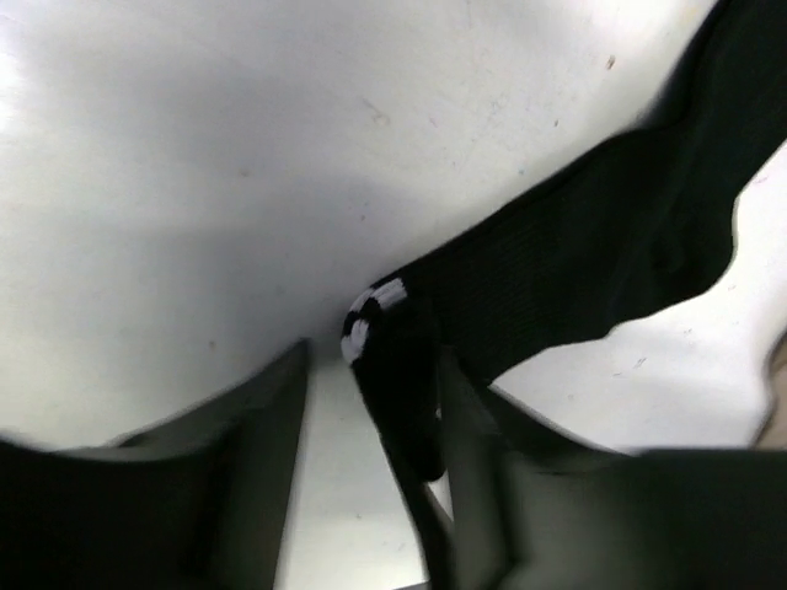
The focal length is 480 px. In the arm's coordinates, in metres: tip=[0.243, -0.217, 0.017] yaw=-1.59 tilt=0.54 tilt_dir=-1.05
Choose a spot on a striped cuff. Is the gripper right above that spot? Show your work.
Striped cuff: at (368, 317)
Spot straight below the gripper: (372, 355)
Offset right in the image ~ 0.003 m
Offset up in the image ~ 0.009 m
Image right, in the arm's axes = (cos(yaw), sin(yaw)) = (cos(-1.59), sin(-1.59)) = (-0.019, -1.000)
Image up, in the arm's axes = (-sin(yaw), cos(yaw)) = (1.000, -0.019)
Move = offset right * image right + offset up * image up = 0.003 * (-0.019, -1.000) + 0.009 * (1.000, -0.019) = (0.009, -0.003) m
Target = tip + move = (0.243, -0.217) + (0.009, -0.003) = (0.252, -0.220) m
Length of the move = sqrt(0.009**2 + (-0.003)**2) = 0.009 m
Lined up (within 0.02 m)? 0.009 < 0.02, so yes
